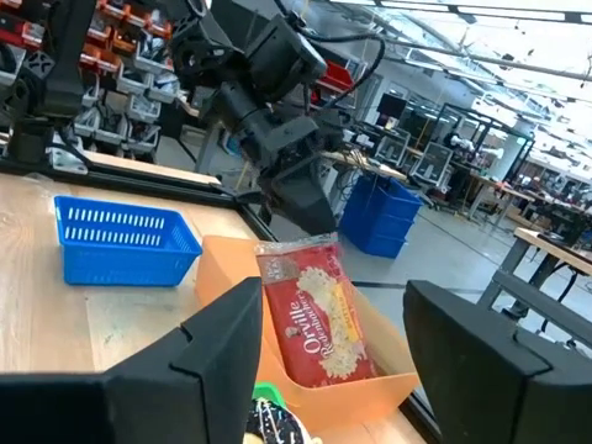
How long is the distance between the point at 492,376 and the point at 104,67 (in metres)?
2.259

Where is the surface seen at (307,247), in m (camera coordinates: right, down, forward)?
(0.011, 0.024, 0.382)

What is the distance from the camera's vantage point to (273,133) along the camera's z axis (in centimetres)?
37.5

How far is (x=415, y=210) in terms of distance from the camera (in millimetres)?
3366

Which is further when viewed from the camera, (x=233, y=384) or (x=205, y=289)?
(x=205, y=289)

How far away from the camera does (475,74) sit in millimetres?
4741

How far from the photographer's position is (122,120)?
2.118 meters

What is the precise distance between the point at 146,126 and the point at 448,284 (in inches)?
107.43

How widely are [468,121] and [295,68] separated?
5.064 metres

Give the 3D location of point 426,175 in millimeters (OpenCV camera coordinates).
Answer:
(1656, -589, 5096)

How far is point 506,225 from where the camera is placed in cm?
494.3

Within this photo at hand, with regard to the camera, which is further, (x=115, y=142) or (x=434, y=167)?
(x=434, y=167)

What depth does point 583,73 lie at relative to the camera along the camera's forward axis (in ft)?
13.292

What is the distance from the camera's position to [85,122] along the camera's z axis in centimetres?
200.6

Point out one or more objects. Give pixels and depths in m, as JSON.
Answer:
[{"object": "red popcorn packet", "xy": [316, 308], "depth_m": 0.373}]

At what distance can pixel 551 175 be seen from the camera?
4.556 m

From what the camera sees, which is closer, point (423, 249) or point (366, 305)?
point (366, 305)

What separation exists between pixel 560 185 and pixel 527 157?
485mm
